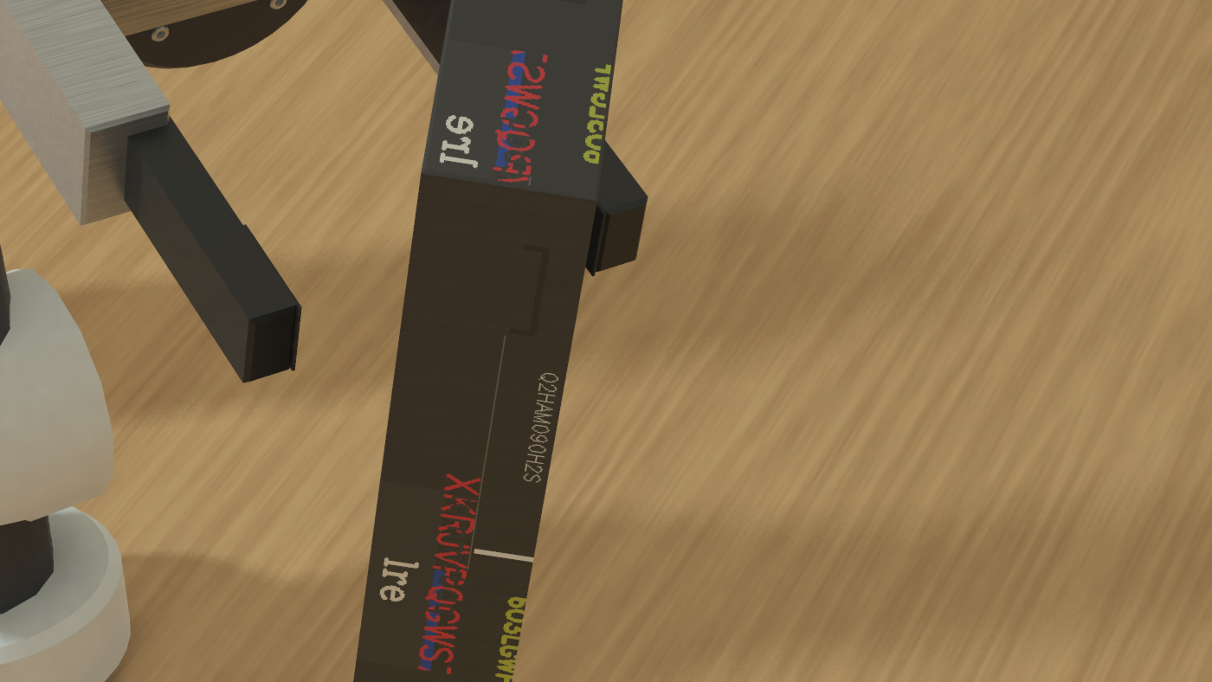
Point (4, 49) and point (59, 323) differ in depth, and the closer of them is point (4, 49).
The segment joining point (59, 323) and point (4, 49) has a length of 35 centimeters.
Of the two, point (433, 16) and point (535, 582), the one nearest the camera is point (433, 16).
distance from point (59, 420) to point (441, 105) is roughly 49 centimeters
